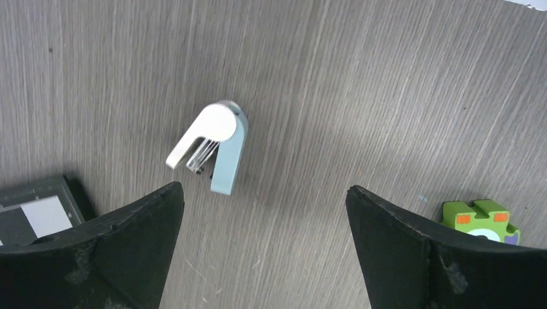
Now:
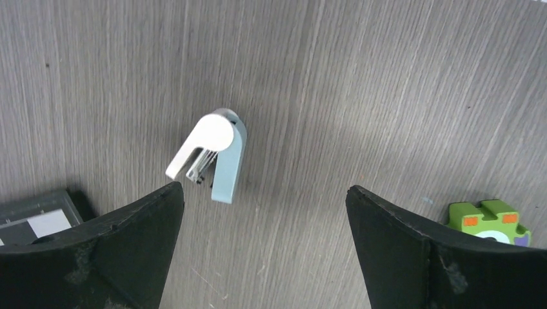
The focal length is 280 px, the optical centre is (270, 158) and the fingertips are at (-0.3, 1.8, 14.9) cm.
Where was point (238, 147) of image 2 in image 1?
[240, 137]
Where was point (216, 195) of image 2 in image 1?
[215, 186]
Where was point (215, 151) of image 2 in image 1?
[216, 141]
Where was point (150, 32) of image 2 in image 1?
[157, 21]
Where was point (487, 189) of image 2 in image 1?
[480, 189]
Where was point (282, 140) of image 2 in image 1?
[282, 134]
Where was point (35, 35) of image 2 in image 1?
[40, 19]
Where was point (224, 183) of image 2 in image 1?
[224, 173]
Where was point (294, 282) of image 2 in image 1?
[288, 277]
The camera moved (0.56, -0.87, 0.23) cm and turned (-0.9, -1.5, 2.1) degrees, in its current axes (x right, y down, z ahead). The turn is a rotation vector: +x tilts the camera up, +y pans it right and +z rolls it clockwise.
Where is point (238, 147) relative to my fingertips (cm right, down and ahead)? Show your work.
Same point in image 1: (240, 137)
Lens distortion: small
Without the rotation = (240, 137) rotated by (0.9, 1.5, -2.1) degrees = (247, 134)
Parallax in y = 134 - 147 = -13 px
Pixels from centre = 134 - 158 = -24 px
Depth = (focal length · move down - pixels from centre · move ahead) / parallax = (280 · (-0.87) - (-24) · 0.23) / (-13) = (-243.6 - (-5.52)) / (-13) = -238.08 / (-13) = 18.3 cm
Right of the camera = (x - centre x) · depth / focal length = (238 - 270) · 18.3 / 280 = -2.1 cm
Down from the camera = (y - centre y) · depth / focal length = (147 - 158) · 18.3 / 280 = -0.7 cm
Offset = (right, down, depth) - fingertips = (-2.1, -0.7, 18.3) - (-0.3, 1.8, 14.9) = (-1.8, -2.5, 3.4) cm
Would closing now pinch that exact spot? no
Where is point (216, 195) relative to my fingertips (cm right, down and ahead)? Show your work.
Same point in image 1: (215, 186)
Lens distortion: small
Without the rotation = (215, 186) rotated by (0.9, 1.5, -2.1) degrees = (224, 183)
Parallax in y = 183 - 195 = -12 px
Pixels from centre = 183 - 158 = 25 px
Depth = (focal length · move down - pixels from centre · move ahead) / parallax = (280 · (-0.87) - 25 · 0.23) / (-12) = (-243.6 - 5.75) / (-12) = -249.35 / (-12) = 20.8 cm
Right of the camera = (x - centre x) · depth / focal length = (216 - 270) · 20.8 / 280 = -4.0 cm
Down from the camera = (y - centre y) · depth / focal length = (195 - 158) · 20.8 / 280 = 2.7 cm
Offset = (right, down, depth) - fingertips = (-4.0, 2.7, 20.8) - (-0.3, 1.8, 14.9) = (-3.7, 0.9, 5.9) cm
Would closing now pinch that exact spot? no
